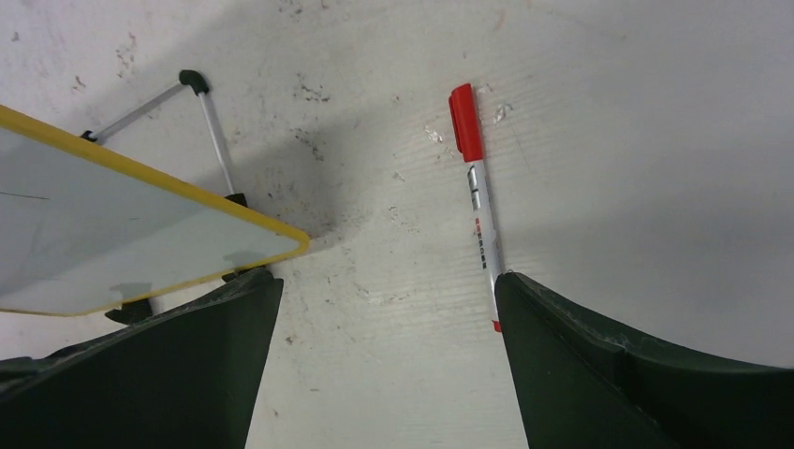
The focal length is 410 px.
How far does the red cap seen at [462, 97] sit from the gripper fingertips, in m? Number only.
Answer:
0.122
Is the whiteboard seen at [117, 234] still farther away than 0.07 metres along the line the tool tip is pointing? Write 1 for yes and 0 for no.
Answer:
0
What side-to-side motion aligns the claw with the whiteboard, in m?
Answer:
left by 0.145
